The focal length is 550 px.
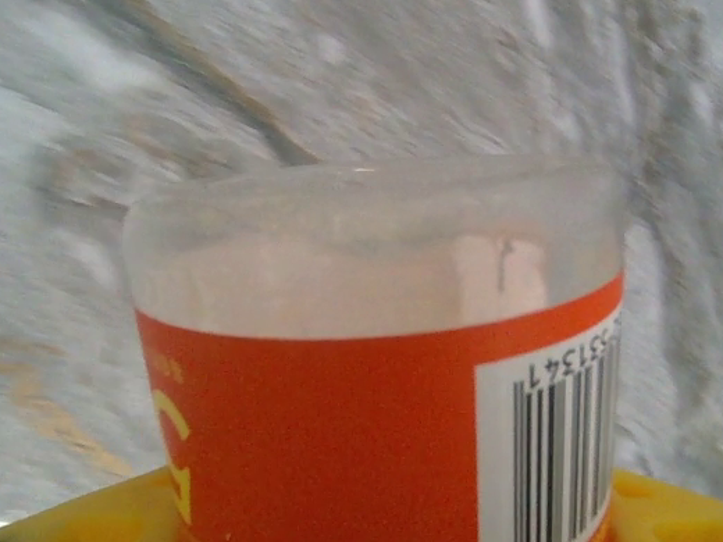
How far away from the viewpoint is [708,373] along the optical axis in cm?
38.1

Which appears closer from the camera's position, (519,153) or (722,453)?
(519,153)

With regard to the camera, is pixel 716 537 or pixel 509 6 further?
pixel 509 6

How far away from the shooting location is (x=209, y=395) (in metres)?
0.057

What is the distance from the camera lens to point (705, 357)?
37.7 cm

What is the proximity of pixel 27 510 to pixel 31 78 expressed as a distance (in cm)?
13.8

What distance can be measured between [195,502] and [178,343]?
0.064ft

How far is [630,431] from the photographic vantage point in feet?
1.126

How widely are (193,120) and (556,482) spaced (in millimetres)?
174

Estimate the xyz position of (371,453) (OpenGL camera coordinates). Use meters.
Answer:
(0.001, -0.018, -0.053)

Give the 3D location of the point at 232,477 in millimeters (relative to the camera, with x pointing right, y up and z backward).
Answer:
(-14, -22, -58)

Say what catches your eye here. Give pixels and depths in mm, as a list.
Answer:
- bottle (373, 412): 52 mm

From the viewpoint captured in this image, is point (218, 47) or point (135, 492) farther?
point (218, 47)

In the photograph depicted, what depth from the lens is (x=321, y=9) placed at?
210 mm

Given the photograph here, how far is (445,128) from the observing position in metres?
0.244

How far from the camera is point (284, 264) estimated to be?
52mm

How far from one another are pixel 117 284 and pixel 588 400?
168mm

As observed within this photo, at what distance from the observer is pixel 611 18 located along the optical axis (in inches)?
11.27
